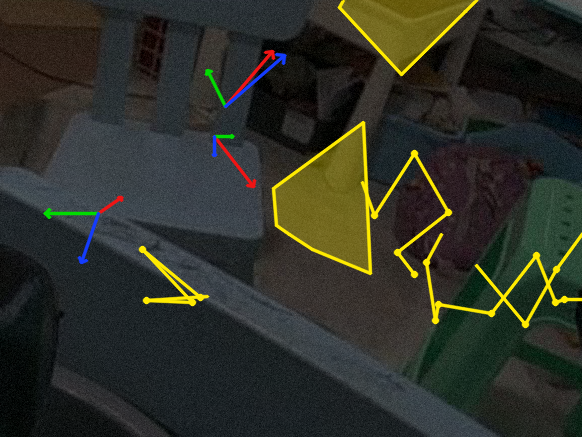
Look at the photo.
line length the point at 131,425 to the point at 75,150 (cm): 81.3
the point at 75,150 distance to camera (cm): 112.1
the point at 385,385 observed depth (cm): 35.4
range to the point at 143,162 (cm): 113.9
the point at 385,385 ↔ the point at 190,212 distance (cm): 73.4
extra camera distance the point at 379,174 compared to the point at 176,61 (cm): 64.5
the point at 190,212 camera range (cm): 106.3
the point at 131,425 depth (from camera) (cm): 36.2
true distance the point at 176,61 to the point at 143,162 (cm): 16.0
